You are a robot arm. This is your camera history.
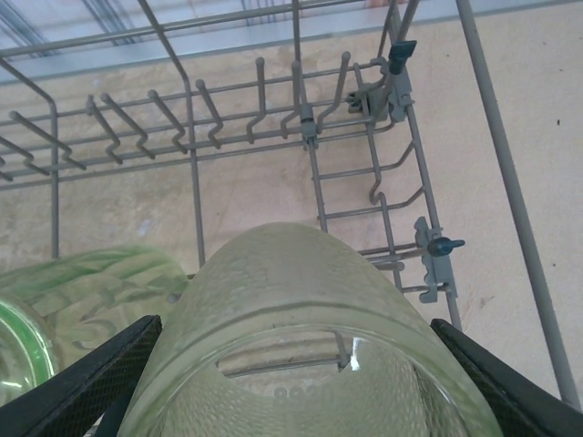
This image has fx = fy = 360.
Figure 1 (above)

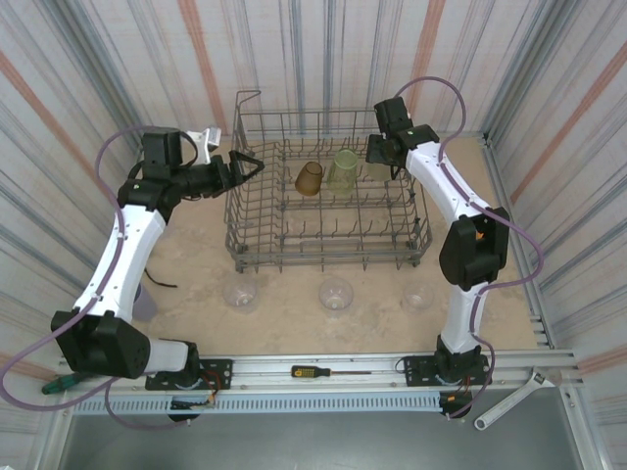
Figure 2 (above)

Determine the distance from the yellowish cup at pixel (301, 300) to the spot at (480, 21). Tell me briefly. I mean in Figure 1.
Straight line: 0.367 m.
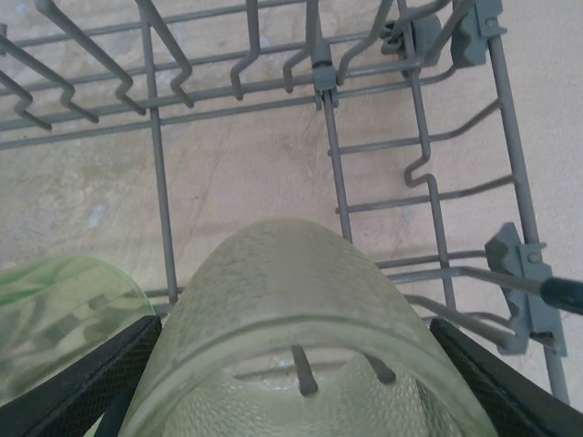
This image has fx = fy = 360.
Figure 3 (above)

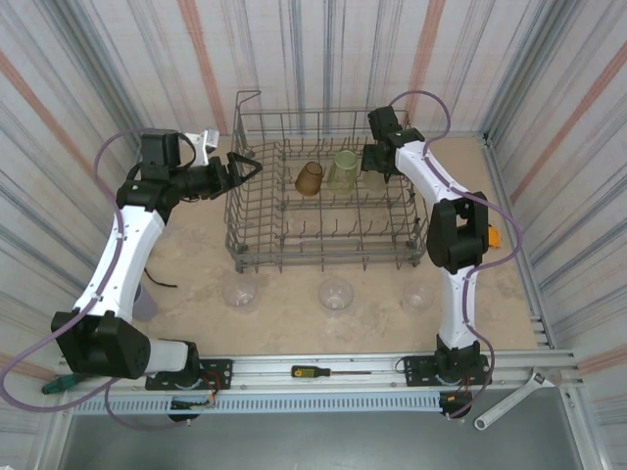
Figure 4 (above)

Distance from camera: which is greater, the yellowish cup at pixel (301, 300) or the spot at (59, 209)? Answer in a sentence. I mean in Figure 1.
The spot at (59, 209) is farther.
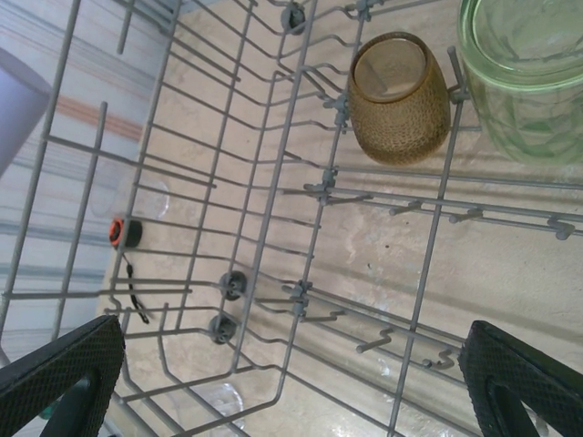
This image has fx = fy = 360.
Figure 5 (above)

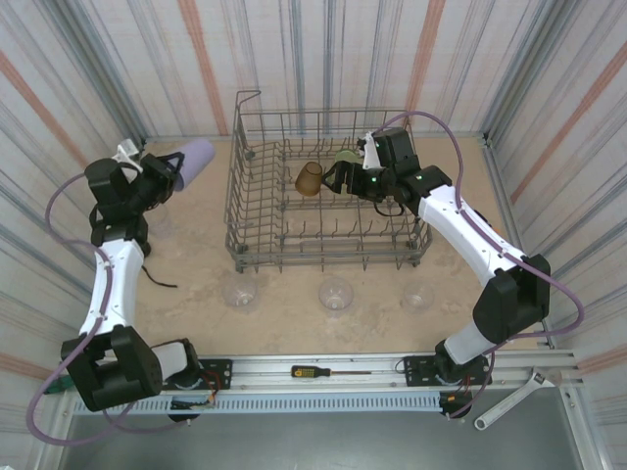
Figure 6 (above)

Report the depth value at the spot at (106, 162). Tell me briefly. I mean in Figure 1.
Close to 0.314 m.
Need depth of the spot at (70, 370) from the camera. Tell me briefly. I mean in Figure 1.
Close to 0.070 m.
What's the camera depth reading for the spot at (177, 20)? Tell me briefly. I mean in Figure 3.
Around 0.229 m.
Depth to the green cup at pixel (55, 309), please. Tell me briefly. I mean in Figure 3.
Close to 0.213 m.
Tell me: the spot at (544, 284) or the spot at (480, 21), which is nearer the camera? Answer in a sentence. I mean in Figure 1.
The spot at (544, 284) is closer to the camera.
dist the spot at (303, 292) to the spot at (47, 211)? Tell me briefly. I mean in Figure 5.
Estimated: 0.537 m.
